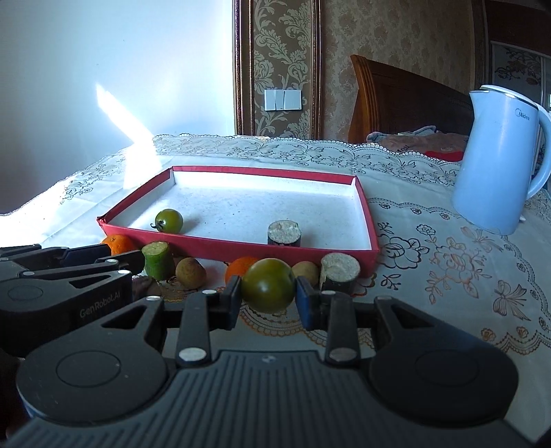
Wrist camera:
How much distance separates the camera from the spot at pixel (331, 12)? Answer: 92.2 centimeters
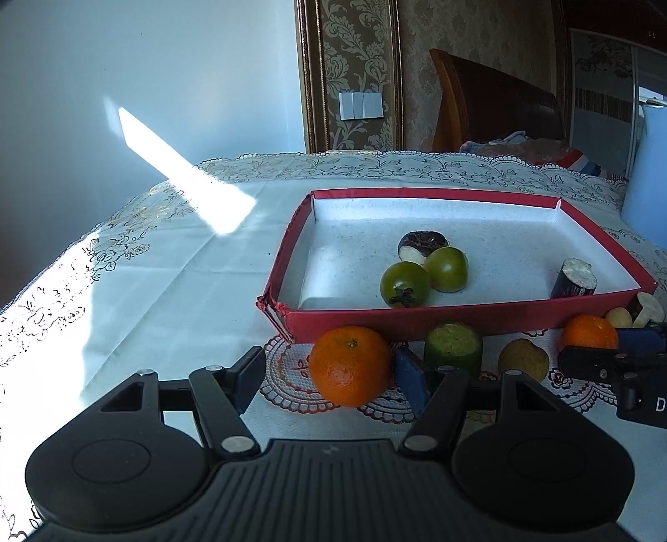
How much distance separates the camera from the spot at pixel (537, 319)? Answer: 17.1 centimeters
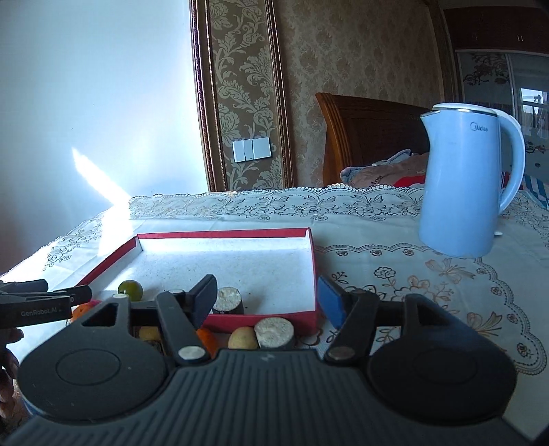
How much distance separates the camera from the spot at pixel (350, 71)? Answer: 130.4 centimeters
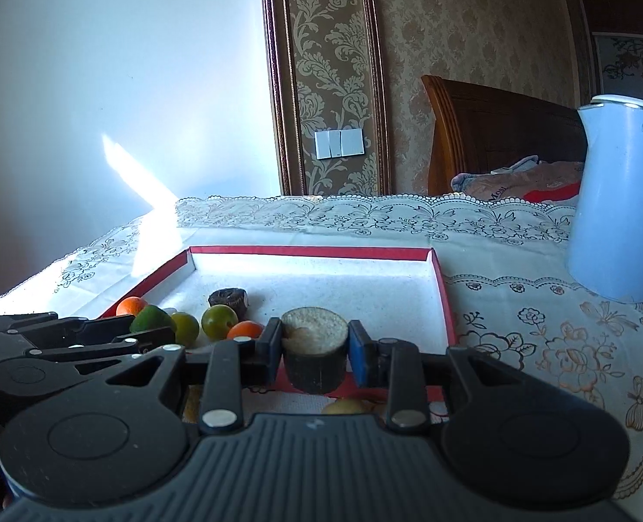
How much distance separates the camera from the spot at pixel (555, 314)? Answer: 26.1 centimeters
